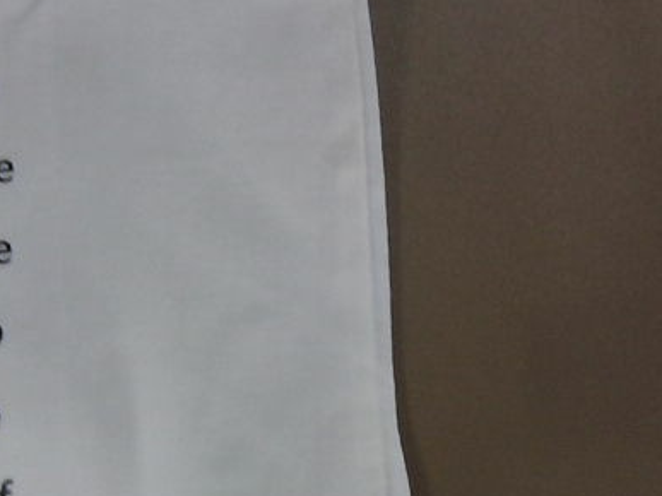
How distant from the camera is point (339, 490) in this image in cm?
20.3

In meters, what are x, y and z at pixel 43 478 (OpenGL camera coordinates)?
(-0.076, -0.061, -0.208)

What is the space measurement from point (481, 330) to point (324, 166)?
6.1 centimetres

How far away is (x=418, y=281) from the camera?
0.690 feet

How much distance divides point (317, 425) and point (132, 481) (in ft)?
0.168

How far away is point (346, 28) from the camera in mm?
216

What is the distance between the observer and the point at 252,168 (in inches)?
8.44

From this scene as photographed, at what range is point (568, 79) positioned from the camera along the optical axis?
21.4 centimetres

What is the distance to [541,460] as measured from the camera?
0.666 ft

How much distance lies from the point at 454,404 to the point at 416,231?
0.154 ft

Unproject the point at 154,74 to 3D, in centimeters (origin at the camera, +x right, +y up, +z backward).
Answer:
(-4.8, 4.7, -21.8)

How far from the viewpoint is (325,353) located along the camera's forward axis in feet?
0.682

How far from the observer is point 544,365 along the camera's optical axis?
206 millimetres

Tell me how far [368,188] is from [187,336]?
62 millimetres

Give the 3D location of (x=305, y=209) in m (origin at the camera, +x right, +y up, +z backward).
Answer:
(-0.007, 0.010, -0.212)

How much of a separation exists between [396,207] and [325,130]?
0.092 feet

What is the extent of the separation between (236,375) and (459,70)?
10.1cm

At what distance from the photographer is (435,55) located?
0.216 meters
